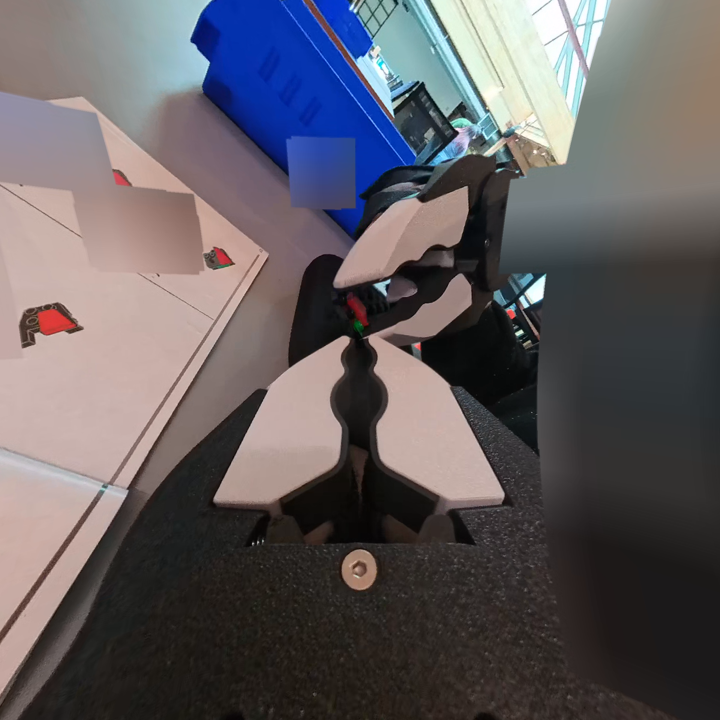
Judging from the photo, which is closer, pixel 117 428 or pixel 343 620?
pixel 343 620

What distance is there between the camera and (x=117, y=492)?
0.094m

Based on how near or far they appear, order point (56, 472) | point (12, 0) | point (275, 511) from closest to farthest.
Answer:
point (275, 511) → point (56, 472) → point (12, 0)

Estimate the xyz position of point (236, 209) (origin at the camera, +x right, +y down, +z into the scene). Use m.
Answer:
(-0.095, -0.116, 0.233)

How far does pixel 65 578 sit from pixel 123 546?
1.72 inches

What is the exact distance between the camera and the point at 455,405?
0.289 ft

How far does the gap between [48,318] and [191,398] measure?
0.055 m

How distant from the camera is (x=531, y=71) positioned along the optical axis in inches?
185.58

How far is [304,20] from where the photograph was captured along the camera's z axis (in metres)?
0.383

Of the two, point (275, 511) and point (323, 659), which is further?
point (275, 511)

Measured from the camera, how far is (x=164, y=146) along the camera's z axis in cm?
20.7

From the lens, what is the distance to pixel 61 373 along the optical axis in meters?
0.104

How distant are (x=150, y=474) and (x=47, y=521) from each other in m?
0.028

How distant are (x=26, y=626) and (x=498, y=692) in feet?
0.339

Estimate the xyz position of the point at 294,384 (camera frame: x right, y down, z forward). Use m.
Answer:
(-0.021, 0.008, 0.097)

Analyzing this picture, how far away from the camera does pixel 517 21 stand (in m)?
4.426

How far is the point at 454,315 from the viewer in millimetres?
184
